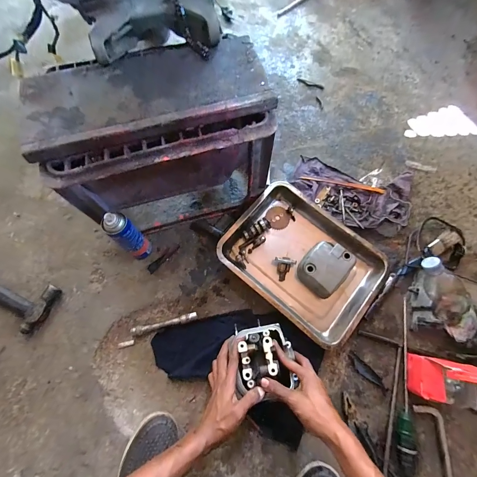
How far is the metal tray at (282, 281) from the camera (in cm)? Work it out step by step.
Edge pixels: (243, 212), (365, 314)
Physical size parallel to the image plane ≈ 38.1 cm
Apparent size = √((365 − 243)² + (314 − 212)²) = 159 px
Focal length ≈ 260 px
Depth = focal length × physical size / apparent size = 260 × 38.1 / 159 = 62.3 cm
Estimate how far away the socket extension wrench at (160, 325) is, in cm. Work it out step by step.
Edge pixels: (130, 332), (197, 316)
Physical size parallel to the image plane ≈ 15.8 cm
Apparent size = √((197 − 130)² + (332 − 316)²) = 69 px
Depth = focal length × physical size / apparent size = 260 × 15.8 / 69 = 59.5 cm
